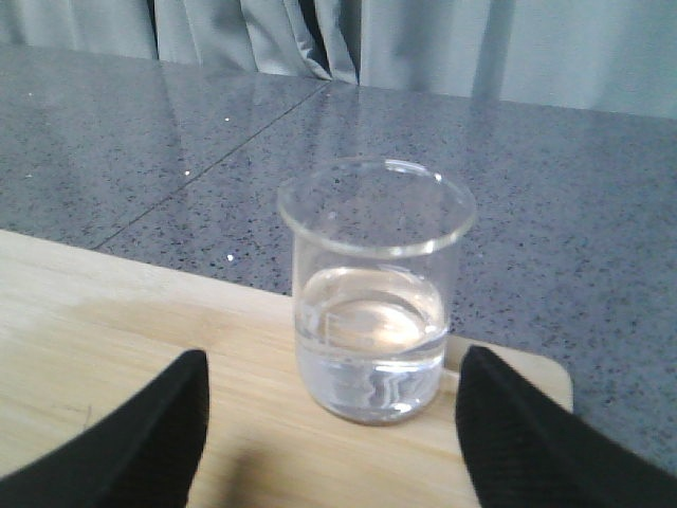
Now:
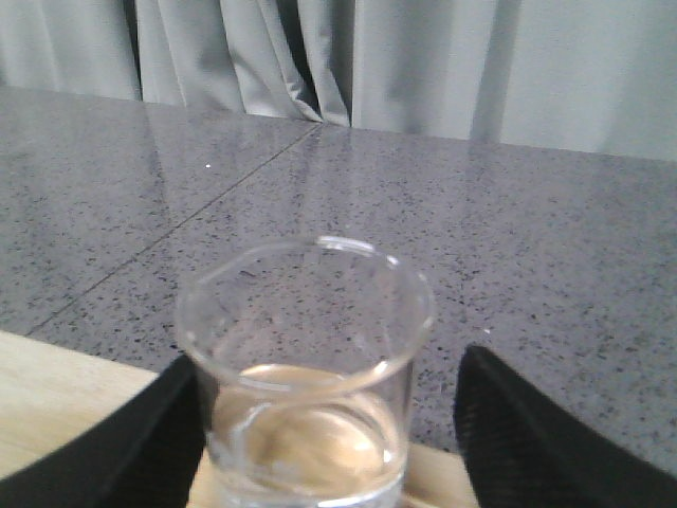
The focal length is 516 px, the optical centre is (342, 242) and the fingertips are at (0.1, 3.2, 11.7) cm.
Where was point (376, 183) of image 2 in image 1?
[383, 135]
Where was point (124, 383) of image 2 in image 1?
[180, 283]
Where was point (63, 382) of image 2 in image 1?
[130, 282]
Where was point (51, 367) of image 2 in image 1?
[117, 272]
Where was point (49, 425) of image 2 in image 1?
[125, 312]
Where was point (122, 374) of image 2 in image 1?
[177, 277]
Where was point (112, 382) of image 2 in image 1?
[170, 282]
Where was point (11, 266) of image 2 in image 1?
[62, 201]
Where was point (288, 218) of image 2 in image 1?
[303, 165]
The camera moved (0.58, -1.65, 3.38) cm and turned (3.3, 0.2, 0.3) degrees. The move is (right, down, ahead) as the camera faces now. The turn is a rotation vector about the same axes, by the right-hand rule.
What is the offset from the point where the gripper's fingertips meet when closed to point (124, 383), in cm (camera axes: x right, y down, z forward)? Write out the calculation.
Match in image 1: (180, 283)
Lens distortion: small
Corrected for the turn = (180, 283) rotated by (-3.3, -0.2, -0.3) degrees = (177, 314)
Shift in y = 314 - 383 = -69 px
Pixels from centre = 314 - 242 = 72 px
Depth = (focal length * move down - pixels from centre * move ahead) / shift = (516 * (-1.65) - 72 * 3.38) / (-69) = (-851.4 - 243.36) / (-69) = -1094.76 / (-69) = 15.9 cm
Right of the camera = (x - centre x) * depth / focal length = (124 - 342) * 15.9 / 516 = -6.7 cm
Down from the camera = (y - centre y) * depth / focal length = (383 - 242) * 15.9 / 516 = 4.3 cm
From the fingertips = (right, down, depth) - fingertips = (-6.7, 4.3, 15.9) - (0.1, 3.2, 11.7) = (-6.8, 1.1, 4.2) cm
Would closing now pinch that exact spot? no
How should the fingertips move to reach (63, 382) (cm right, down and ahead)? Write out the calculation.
Match in image 1: (130, 282)
Lens distortion: small
Corrected for the turn = (130, 282) rotated by (-3.3, -0.2, -0.3) degrees = (127, 313)
Shift in y = 313 - 382 = -69 px
Pixels from centre = 313 - 242 = 71 px
Depth = (focal length * move down - pixels from centre * move ahead) / shift = (516 * (-1.65) - 71 * 3.38) / (-69) = (-851.4 - 239.98) / (-69) = -1091.38 / (-69) = 15.8 cm
Right of the camera ≈ -8.4 cm
Down from the camera ≈ 4.2 cm
From the fingertips = (right, down, depth) - fingertips = (-8.4, 4.2, 15.8) - (0.1, 3.2, 11.7) = (-8.5, 1.0, 4.1) cm
Would closing now pinch that exact spot? no
